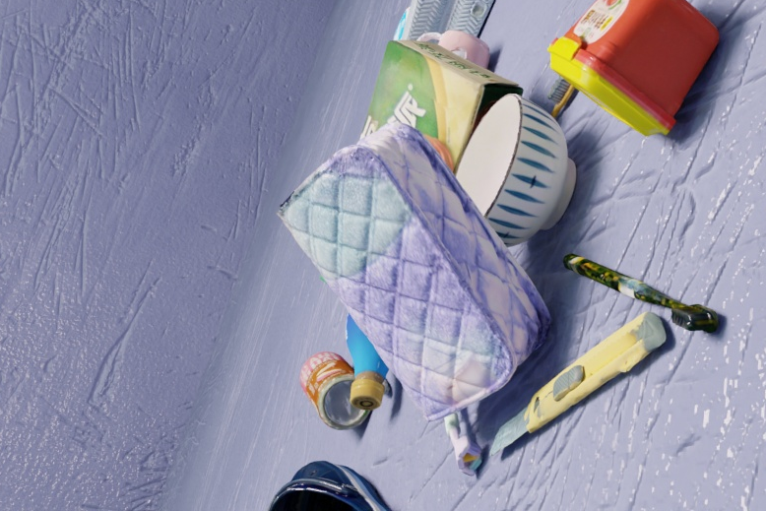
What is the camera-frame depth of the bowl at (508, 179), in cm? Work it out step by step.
Edge pixels: (482, 116), (559, 220)
True size across the view ~ 9.7 cm
Apparent size = sqrt((559 - 482)**2 + (220 - 116)**2) = 129 px
Focal length ~ 900 px
Distance = focal length * true size / apparent size = 900 * 9.7 / 129 = 67.7 cm
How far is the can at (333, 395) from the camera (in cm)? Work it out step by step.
Edge pixels: (313, 354), (357, 426)
True size across the view ~ 9.2 cm
Apparent size = sqrt((357 - 313)**2 + (426 - 354)**2) = 84 px
Distance = focal length * true size / apparent size = 900 * 9.2 / 84 = 98.6 cm
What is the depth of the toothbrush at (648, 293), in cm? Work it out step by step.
Edge pixels: (563, 264), (719, 327)
True size across the view ~ 9.7 cm
Apparent size = sqrt((719 - 563)**2 + (327 - 264)**2) = 168 px
Distance = focal length * true size / apparent size = 900 * 9.7 / 168 = 52.0 cm
